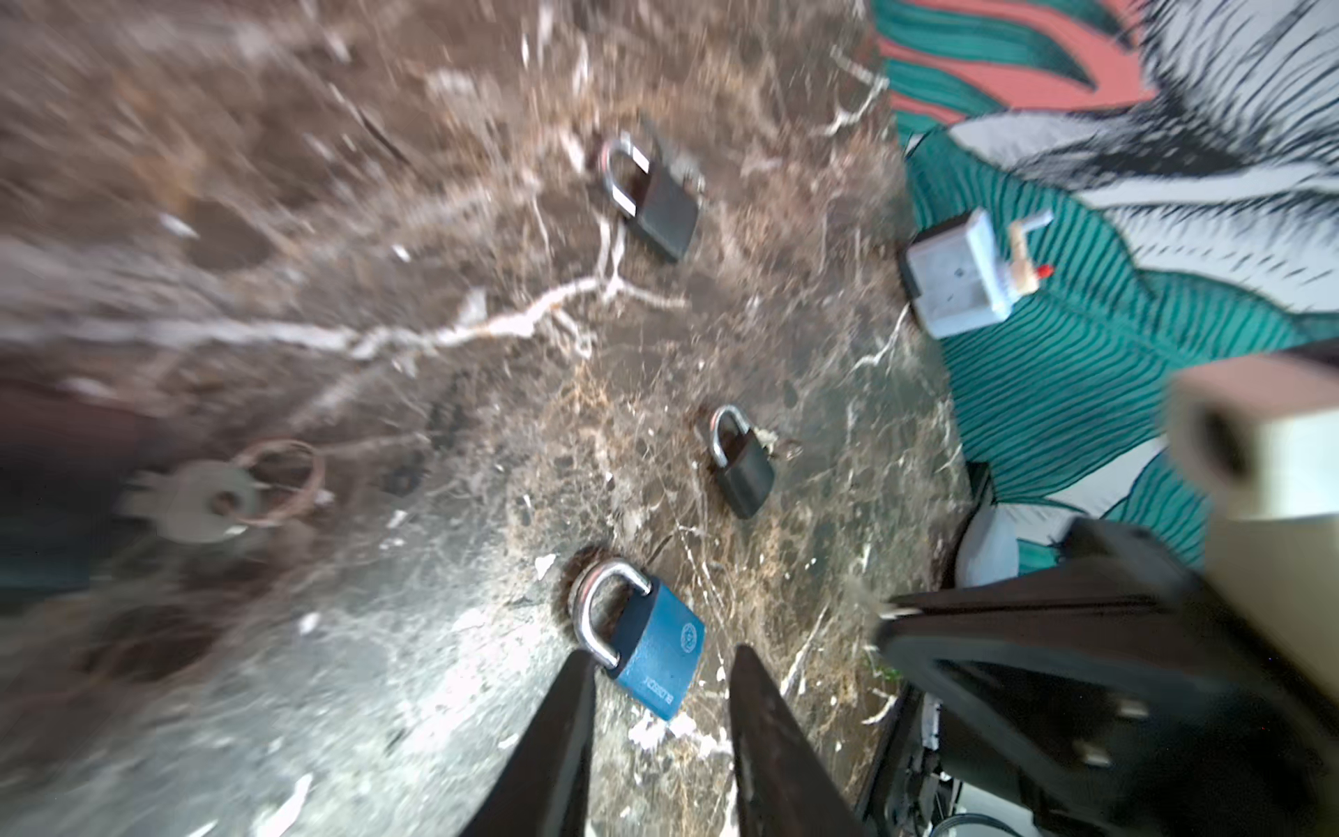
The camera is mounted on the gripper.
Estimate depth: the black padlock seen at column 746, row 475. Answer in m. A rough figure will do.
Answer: around 0.22 meters
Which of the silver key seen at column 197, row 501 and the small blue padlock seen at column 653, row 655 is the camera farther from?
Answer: the small blue padlock
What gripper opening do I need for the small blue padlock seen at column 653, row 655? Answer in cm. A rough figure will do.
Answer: around 4 centimeters
